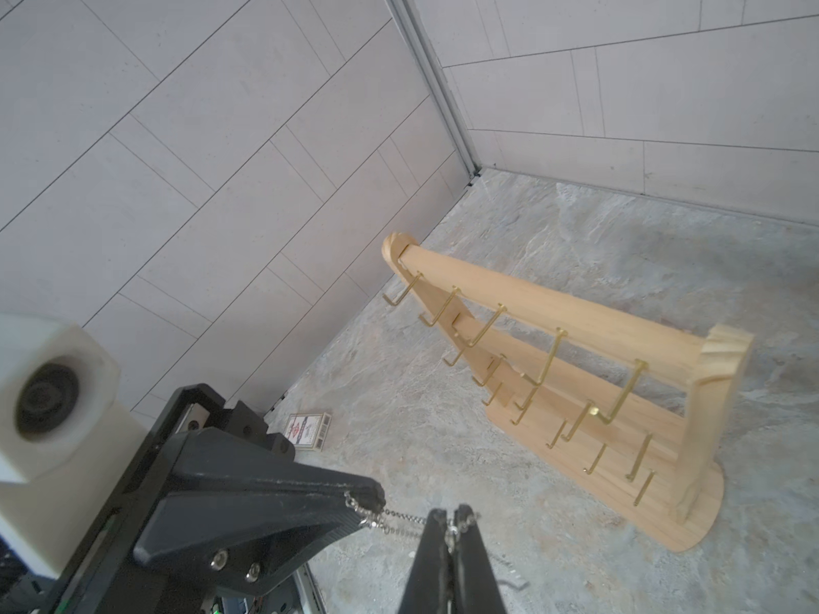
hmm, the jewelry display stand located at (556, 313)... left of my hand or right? right
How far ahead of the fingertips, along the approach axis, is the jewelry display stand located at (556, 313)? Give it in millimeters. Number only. 99
